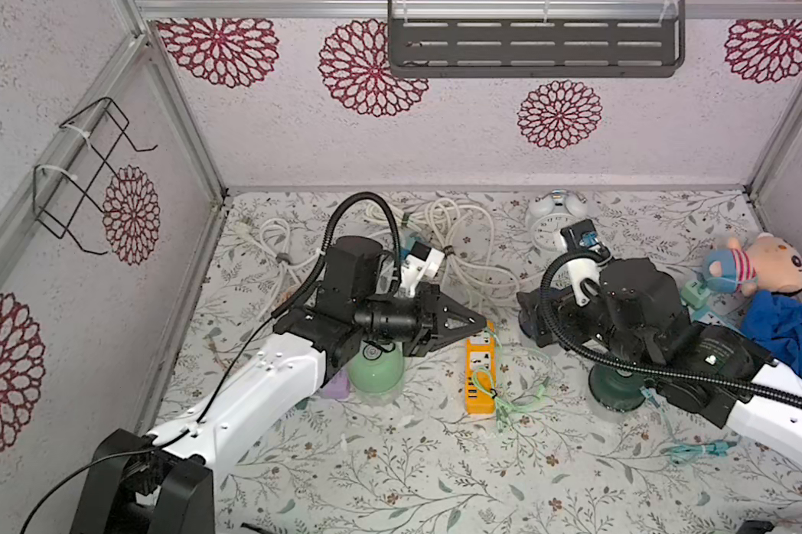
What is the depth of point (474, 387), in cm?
90.4
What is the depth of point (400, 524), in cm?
81.7
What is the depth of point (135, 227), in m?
0.981
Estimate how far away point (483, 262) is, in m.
1.113
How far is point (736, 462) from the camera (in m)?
0.873
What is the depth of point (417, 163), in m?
1.247
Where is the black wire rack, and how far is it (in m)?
(75, 195), 0.775 m
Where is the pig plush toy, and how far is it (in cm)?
(771, 265), 101.4 cm
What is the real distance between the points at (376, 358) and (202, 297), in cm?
41.9
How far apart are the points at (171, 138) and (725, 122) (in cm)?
110.6
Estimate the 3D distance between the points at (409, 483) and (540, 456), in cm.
20.4
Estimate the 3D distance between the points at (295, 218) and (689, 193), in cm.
84.8
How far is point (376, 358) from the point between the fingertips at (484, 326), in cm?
19.7
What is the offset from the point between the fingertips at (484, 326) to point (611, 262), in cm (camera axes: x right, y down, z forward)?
13.3, -9.0, -14.4
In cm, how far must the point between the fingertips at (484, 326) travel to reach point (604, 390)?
23.1
